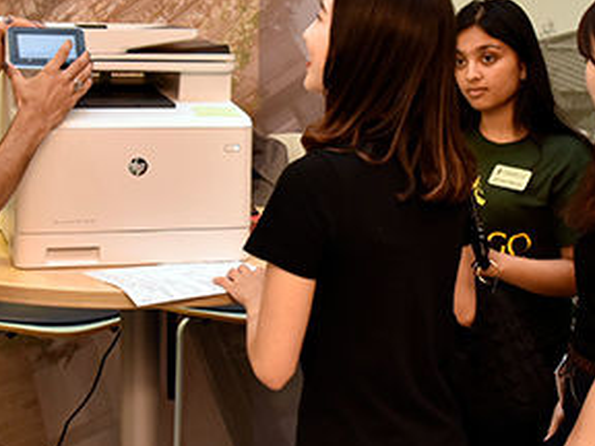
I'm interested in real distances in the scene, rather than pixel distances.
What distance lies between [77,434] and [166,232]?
1.43 metres

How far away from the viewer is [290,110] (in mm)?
3567

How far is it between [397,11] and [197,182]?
72cm

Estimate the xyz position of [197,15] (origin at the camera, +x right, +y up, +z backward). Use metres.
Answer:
(-0.27, 0.57, -3.48)

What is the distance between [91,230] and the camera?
2.25 metres

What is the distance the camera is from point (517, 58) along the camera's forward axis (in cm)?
258

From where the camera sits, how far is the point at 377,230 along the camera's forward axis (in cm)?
163

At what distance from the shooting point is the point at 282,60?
354 centimetres

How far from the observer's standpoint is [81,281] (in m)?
2.11

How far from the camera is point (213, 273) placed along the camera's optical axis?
7.19ft

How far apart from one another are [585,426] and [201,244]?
0.83 m

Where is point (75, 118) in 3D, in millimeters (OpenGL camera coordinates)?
(-381, 182, -2245)

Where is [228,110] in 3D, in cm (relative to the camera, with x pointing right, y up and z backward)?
(-13, 21, -240)

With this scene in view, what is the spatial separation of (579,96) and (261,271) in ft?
7.00

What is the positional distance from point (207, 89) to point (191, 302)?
0.63 meters

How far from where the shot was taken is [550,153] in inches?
101

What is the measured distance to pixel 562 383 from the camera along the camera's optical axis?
2.04 metres
